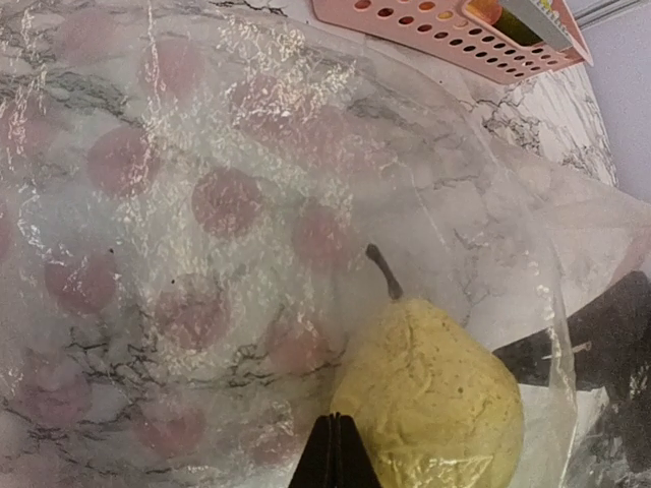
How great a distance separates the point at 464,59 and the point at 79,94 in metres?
0.223

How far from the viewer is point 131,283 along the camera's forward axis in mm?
99

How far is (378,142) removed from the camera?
16.1 cm

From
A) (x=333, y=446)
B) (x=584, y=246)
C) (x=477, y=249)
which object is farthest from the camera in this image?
(x=584, y=246)

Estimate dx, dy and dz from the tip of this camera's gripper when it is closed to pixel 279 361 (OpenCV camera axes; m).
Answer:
(-0.021, -0.012, 0.029)

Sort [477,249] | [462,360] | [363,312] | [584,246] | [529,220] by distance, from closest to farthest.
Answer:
[462,360] < [363,312] < [477,249] < [529,220] < [584,246]

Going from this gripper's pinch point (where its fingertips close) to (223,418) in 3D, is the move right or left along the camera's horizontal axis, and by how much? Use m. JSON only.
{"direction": "left", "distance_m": 0.040}

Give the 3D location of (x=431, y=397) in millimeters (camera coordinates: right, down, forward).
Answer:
(28, 40, 87)

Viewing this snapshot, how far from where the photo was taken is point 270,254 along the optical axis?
126mm

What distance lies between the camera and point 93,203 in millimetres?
94

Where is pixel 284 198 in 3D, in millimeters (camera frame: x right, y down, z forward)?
(-18, -20, 131)

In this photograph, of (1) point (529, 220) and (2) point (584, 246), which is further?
(2) point (584, 246)

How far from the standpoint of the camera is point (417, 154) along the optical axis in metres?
0.174

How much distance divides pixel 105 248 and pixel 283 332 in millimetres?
70

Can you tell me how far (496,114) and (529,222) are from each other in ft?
0.287

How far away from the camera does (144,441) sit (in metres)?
0.092

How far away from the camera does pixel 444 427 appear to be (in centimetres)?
8.1

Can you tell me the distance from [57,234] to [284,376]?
0.095 meters

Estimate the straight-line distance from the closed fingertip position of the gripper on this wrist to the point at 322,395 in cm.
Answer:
3.7

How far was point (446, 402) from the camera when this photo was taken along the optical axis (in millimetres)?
85

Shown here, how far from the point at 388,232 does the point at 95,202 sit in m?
0.121

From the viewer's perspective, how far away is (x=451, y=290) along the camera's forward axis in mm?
176

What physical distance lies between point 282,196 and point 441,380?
8.7cm

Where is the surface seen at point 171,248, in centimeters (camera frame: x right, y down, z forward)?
(-5.4, -0.1, 10.7)

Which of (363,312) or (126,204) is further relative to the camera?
(363,312)

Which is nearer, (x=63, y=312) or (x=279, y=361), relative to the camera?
(x=63, y=312)

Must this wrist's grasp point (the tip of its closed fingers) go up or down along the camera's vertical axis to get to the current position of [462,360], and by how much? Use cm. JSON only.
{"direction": "up", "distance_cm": 2.0}
